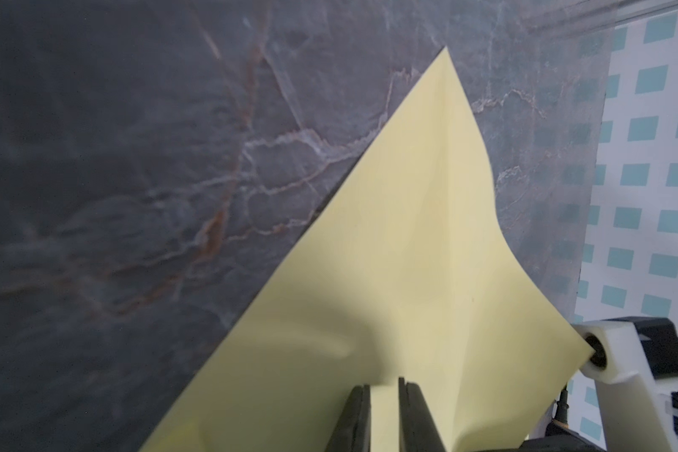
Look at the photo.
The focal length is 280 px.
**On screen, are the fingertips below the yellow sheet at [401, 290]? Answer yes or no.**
Yes.

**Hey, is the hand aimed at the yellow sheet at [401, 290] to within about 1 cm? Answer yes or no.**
No.

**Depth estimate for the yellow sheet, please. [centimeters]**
10.4

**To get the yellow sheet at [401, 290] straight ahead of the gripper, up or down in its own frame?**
up

